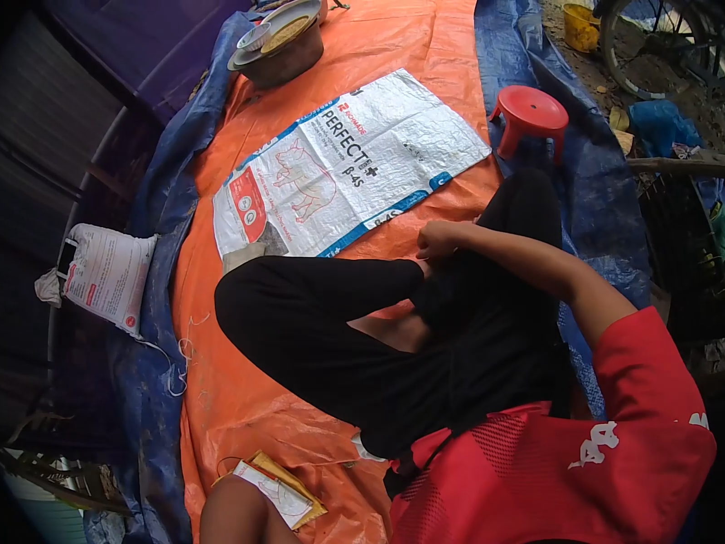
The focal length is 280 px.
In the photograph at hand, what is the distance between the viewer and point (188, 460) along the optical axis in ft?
2.05

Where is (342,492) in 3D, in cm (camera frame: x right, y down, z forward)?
(-6.0, 57.5, 55.8)

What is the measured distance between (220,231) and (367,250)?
0.51 m

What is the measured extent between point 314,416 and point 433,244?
50.2 centimetres

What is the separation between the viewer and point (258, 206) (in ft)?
2.71

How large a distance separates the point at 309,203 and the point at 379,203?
21.2cm

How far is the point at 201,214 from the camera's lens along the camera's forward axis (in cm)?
94.5

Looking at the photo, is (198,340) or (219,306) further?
(198,340)

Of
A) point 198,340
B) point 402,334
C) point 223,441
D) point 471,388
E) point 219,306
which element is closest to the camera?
point 219,306

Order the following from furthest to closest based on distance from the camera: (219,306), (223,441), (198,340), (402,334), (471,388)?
(198,340), (223,441), (402,334), (471,388), (219,306)

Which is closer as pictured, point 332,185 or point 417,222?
point 417,222

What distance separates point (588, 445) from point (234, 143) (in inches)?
52.57

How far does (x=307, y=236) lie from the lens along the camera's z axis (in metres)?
0.77

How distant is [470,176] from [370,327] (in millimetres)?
463

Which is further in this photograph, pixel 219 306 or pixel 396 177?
pixel 396 177

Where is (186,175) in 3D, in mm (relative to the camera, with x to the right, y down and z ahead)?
(-752, -400, 959)

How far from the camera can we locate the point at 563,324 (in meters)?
0.42

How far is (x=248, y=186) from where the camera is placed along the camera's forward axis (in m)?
0.85

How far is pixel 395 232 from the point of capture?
0.70 meters

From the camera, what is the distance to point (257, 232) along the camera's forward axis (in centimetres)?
81.8

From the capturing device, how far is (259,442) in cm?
61.7

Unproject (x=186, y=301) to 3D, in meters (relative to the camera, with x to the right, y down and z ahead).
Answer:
(-0.625, 0.108, 0.845)

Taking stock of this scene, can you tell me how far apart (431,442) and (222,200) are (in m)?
0.94
